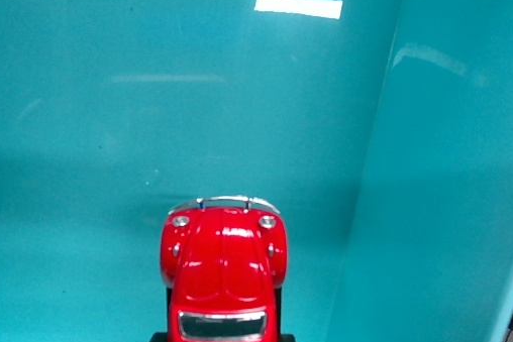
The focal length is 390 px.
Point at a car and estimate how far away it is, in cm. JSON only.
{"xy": [222, 242], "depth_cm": 14.2}
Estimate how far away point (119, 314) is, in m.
0.218
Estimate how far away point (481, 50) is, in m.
0.145
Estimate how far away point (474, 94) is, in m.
0.148
